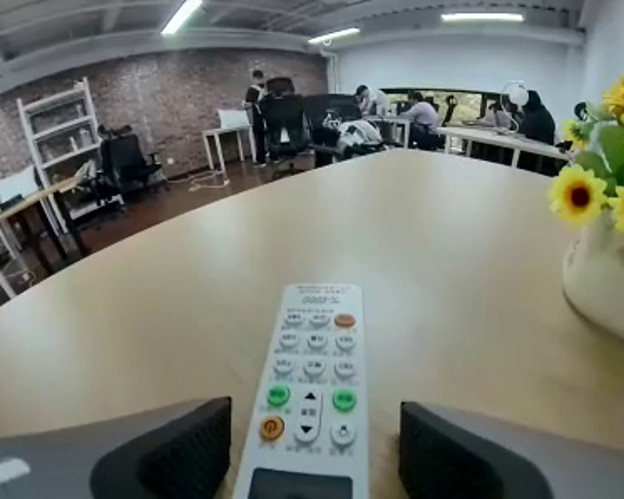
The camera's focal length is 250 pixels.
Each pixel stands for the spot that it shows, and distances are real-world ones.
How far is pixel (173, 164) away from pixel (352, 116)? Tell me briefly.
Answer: My estimate is 3743 mm.
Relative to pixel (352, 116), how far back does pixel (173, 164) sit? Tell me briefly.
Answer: 2511 mm more distance.
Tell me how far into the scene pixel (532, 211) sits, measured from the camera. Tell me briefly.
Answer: Looks like 303 mm.
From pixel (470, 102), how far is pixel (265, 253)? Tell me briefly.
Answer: 5371 mm
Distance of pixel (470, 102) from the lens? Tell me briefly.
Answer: Pixel (470, 102) sits about 3869 mm away.
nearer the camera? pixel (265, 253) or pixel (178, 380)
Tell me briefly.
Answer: Pixel (178, 380) is closest.
